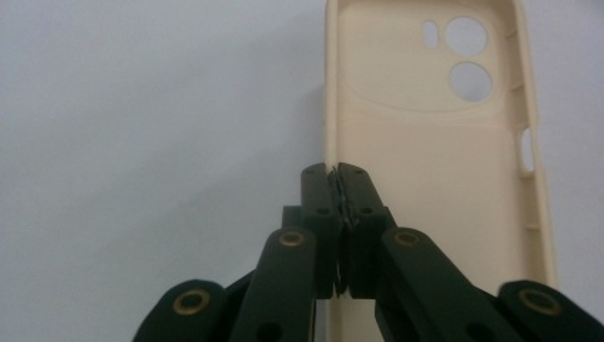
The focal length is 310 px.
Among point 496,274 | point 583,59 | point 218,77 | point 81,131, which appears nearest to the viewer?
point 496,274

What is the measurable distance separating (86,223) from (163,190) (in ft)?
0.105

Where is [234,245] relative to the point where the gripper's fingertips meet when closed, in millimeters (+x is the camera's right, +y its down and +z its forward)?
(-39, 25, 17)

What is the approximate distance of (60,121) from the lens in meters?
0.141

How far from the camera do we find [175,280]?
4.79 inches

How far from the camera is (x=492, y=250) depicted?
0.323ft

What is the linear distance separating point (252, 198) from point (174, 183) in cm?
3.5

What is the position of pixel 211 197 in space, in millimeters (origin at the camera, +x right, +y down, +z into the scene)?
(-40, 12, 137)

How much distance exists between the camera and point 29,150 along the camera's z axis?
134 mm

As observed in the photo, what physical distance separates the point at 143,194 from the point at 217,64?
77mm

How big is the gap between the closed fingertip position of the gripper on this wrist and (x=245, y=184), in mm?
46

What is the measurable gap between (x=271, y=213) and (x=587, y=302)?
0.144 m

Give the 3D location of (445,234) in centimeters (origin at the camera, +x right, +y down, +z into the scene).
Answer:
(4.7, 2.1, 10.1)

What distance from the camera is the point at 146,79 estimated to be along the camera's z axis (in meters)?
0.155

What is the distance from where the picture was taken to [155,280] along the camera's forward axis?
0.397 ft

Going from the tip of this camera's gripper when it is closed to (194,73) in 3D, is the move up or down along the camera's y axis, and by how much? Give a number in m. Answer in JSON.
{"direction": "up", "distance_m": 0.057}

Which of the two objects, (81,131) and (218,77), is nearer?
(81,131)

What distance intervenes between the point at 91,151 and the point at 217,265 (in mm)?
77

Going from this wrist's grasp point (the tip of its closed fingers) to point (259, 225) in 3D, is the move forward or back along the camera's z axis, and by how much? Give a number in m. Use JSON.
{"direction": "forward", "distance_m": 0.022}

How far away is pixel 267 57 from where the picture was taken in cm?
17.0

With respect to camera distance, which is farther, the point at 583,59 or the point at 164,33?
the point at 583,59

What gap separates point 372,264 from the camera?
0.072m

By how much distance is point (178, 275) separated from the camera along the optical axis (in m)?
0.123

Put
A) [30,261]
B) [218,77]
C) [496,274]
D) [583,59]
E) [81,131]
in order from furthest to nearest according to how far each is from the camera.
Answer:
[583,59]
[218,77]
[81,131]
[30,261]
[496,274]

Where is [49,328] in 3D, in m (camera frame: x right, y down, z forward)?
(-0.091, 0.057, 0.111)

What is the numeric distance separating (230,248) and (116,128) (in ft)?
0.257

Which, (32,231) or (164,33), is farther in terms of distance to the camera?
(164,33)
